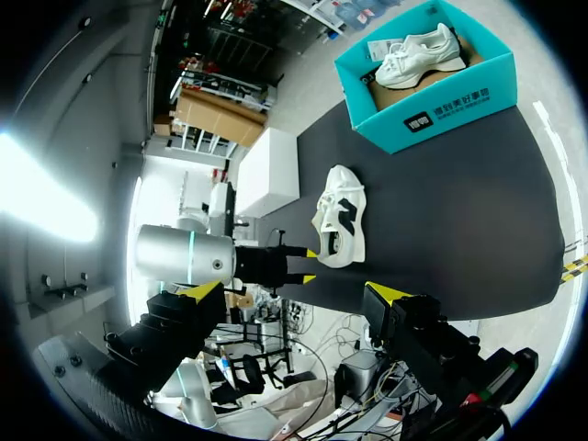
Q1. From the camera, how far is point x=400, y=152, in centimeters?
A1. 42.4

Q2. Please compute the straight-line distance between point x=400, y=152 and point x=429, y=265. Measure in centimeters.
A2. 28.5

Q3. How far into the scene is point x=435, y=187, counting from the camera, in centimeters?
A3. 34.2

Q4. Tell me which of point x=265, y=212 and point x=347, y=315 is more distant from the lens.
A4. point x=347, y=315

